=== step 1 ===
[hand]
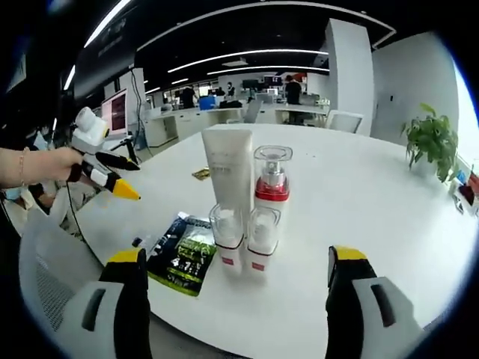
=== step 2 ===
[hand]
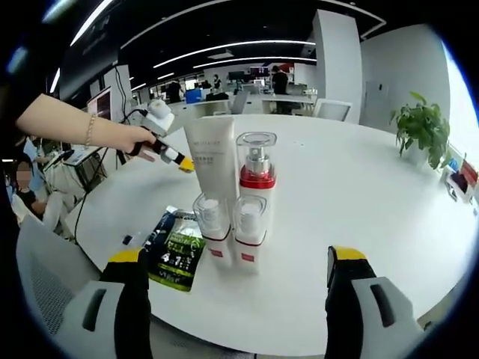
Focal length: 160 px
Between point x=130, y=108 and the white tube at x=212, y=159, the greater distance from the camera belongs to point x=130, y=108.
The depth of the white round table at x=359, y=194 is 29.5 centimetres.
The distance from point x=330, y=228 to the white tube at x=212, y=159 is 23.2 centimetres.
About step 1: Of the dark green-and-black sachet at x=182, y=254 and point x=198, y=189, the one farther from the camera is point x=198, y=189.
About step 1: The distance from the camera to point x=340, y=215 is 28.0 centimetres.
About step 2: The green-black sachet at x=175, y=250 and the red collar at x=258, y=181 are 18.2 centimetres apart.
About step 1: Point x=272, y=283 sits 18.5 centimetres from the camera.
